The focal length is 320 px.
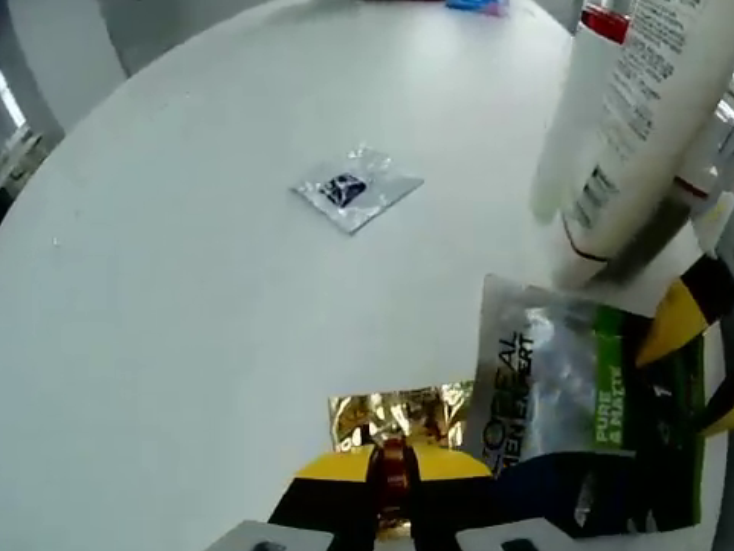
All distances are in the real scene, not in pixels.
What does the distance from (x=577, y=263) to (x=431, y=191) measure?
9.7 cm

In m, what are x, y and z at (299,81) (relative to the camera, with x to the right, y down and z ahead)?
(-0.076, -0.217, 0.308)

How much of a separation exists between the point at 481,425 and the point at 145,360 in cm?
17.8

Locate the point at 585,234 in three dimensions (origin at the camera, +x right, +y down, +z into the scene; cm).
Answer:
(9.2, -2.0, 11.4)

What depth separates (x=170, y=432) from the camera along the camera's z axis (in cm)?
12.6

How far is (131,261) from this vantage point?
0.625ft

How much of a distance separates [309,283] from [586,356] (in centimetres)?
14.3

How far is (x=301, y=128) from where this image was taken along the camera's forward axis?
9.67 inches

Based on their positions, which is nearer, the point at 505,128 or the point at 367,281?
the point at 367,281

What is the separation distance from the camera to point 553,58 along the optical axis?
35.2cm

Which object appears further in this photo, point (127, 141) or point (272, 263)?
point (127, 141)

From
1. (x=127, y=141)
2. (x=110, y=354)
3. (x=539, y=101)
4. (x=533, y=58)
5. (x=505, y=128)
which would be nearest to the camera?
(x=110, y=354)

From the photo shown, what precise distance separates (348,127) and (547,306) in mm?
194

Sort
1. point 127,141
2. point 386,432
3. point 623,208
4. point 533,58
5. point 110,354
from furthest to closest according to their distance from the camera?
point 533,58
point 127,141
point 110,354
point 386,432
point 623,208

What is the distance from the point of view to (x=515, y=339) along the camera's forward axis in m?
0.137

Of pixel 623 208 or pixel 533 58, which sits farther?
pixel 533 58

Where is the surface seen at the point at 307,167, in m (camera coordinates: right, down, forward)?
(-0.042, -0.076, 0.215)

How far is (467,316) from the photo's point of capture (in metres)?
0.146

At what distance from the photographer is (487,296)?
150 mm

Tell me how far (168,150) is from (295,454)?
0.307 m

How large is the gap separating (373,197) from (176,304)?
0.133 meters

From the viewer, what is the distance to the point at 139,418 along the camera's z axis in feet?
0.427

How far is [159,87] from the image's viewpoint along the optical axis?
0.430 metres
